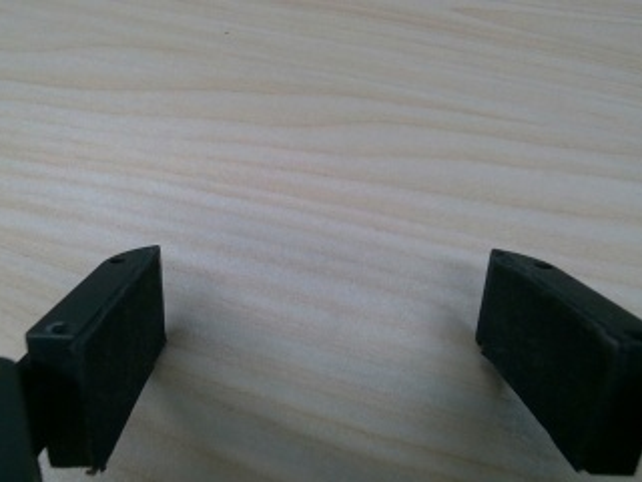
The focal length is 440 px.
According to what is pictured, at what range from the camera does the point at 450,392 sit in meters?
0.100

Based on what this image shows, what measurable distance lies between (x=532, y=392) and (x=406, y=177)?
6.8cm

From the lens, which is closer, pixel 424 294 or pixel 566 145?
pixel 424 294

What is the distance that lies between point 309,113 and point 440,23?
7.0 cm

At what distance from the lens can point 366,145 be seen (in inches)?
5.30

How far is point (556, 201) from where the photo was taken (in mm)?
129

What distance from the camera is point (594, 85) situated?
6.15 inches

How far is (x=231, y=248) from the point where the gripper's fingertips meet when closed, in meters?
0.022

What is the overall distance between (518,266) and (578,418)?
0.088 feet

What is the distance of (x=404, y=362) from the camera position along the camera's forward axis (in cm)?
10.2

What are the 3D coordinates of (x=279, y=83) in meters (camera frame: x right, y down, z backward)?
(-0.014, -0.053, -0.146)

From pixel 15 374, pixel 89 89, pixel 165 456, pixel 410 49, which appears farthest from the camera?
pixel 410 49

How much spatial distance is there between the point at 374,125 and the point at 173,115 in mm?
64

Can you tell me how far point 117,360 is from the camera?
0.218 feet

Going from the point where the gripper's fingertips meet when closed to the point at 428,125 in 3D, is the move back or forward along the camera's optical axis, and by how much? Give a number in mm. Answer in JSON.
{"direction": "forward", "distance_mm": 28}

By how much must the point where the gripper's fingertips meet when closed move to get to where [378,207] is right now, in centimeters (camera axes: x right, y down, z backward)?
(1.8, -1.8, -1.1)

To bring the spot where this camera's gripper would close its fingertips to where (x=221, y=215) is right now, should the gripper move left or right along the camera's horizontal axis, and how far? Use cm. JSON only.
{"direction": "left", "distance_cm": 2.5}

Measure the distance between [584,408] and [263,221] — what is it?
0.260 feet

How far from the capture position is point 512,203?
12.8 centimetres

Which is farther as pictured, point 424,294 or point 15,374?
point 424,294

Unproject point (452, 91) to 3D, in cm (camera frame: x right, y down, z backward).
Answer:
(4.3, -5.0, -15.0)

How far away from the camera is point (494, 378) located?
102mm

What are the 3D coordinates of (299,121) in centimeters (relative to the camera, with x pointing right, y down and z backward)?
(-0.7, -3.8, -13.8)

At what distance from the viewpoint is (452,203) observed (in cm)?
12.6

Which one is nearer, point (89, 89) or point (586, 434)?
point (586, 434)

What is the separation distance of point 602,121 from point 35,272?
0.571 feet

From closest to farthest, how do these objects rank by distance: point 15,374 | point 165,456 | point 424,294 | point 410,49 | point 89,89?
point 15,374
point 165,456
point 424,294
point 89,89
point 410,49
